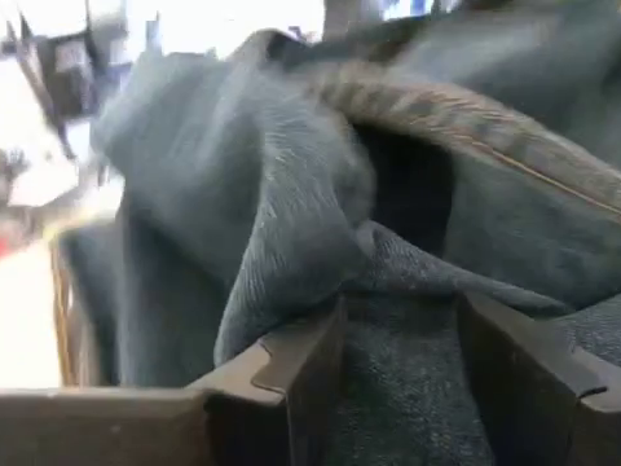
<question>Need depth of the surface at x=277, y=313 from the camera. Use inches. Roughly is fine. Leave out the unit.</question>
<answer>4</answer>
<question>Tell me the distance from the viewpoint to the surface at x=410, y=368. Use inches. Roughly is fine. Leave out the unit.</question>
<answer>4</answer>
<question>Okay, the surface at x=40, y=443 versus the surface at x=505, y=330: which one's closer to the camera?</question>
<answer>surface at x=40, y=443</answer>
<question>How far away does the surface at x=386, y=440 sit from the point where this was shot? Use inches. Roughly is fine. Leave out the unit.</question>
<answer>4</answer>
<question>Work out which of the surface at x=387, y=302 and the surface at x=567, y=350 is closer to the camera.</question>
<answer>surface at x=567, y=350</answer>
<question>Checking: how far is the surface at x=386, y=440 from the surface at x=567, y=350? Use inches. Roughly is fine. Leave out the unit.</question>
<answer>2</answer>
